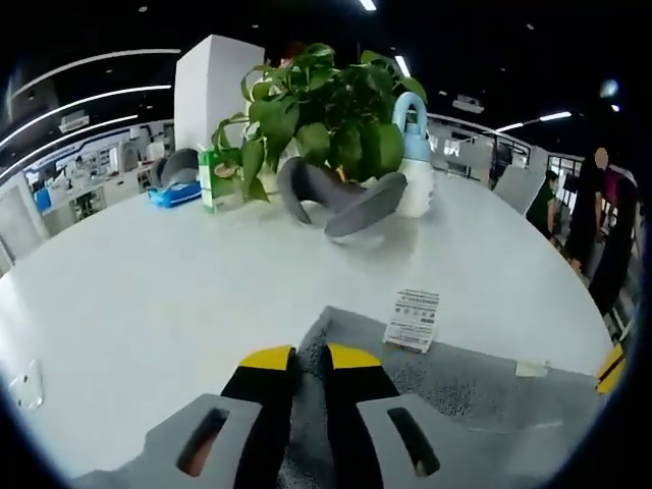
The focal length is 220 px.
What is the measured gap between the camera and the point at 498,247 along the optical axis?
0.257 meters

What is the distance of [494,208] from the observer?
484 millimetres

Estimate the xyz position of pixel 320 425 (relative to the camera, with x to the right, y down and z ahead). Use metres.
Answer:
(0.001, 0.082, 0.075)

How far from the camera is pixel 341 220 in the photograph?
219 mm

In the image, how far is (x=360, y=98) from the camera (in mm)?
233

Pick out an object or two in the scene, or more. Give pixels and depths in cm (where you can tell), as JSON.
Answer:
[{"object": "green box", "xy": [219, 175], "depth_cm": 31.3}, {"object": "potted plant", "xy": [321, 117], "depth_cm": 25.6}, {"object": "big white round-edged desk", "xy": [132, 295]}, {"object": "white pillar", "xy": [214, 87], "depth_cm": 202.5}]

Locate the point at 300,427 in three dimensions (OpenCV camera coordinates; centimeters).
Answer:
(-0.8, 8.4, 7.5)

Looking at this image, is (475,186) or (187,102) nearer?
(475,186)

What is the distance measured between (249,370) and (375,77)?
331mm

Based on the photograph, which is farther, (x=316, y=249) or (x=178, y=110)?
(x=178, y=110)

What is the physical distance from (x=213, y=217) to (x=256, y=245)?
132 millimetres

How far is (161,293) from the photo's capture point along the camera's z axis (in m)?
0.153

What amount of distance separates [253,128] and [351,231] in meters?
0.209

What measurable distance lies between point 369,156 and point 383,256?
0.413 ft

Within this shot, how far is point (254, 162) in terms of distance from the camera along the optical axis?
270 mm

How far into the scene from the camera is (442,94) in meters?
3.791

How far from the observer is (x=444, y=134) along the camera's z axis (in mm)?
4562
